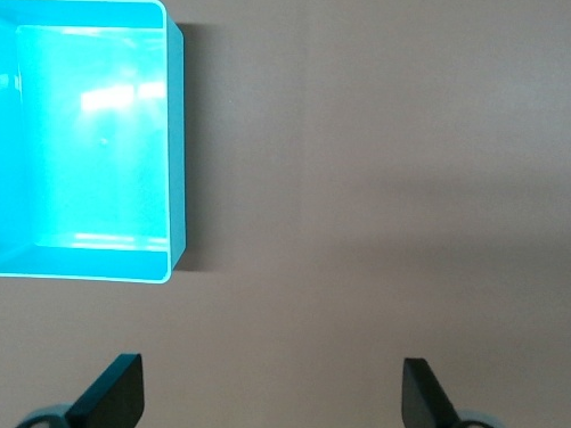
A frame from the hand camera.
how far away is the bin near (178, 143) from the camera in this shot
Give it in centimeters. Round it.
57 centimeters
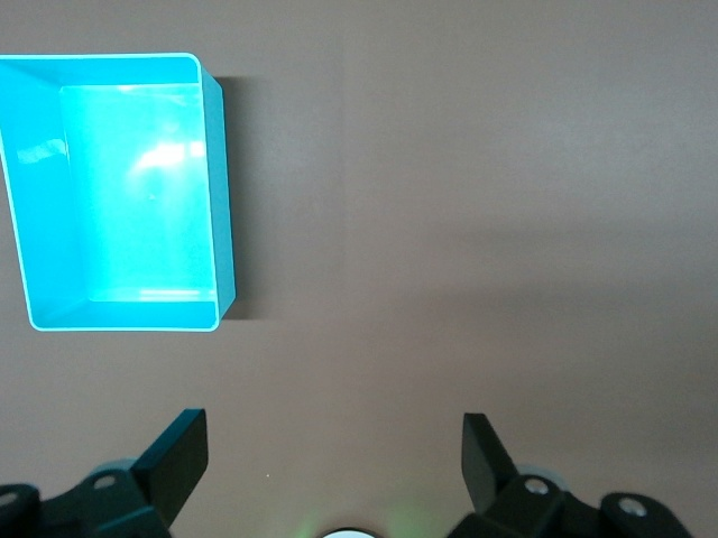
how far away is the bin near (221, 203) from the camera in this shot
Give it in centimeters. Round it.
57 centimeters
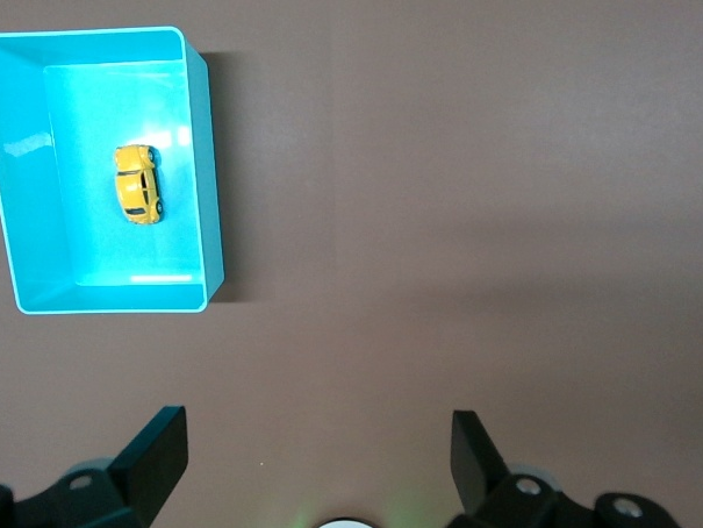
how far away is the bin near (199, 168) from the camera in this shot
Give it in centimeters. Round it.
54 centimeters
